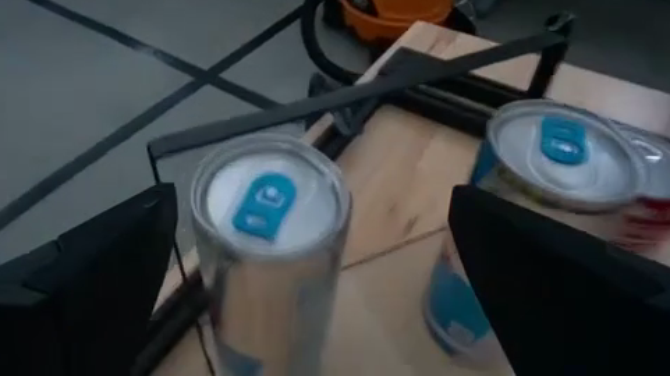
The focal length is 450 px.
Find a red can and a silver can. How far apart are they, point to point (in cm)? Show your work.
Red can: at (653, 217), depth ≈ 22.7 cm
Silver can: at (269, 192), depth ≈ 15.2 cm
Gap across the image ≈ 19.6 cm
Depth gap = 22.7 - 15.2 = 7.5 cm
Distance = √(gap across the image² + depth gap²) = √(19.6² + 7.5²) = 21.0 cm
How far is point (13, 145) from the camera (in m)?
1.642
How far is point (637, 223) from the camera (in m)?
0.231
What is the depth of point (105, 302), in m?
0.071
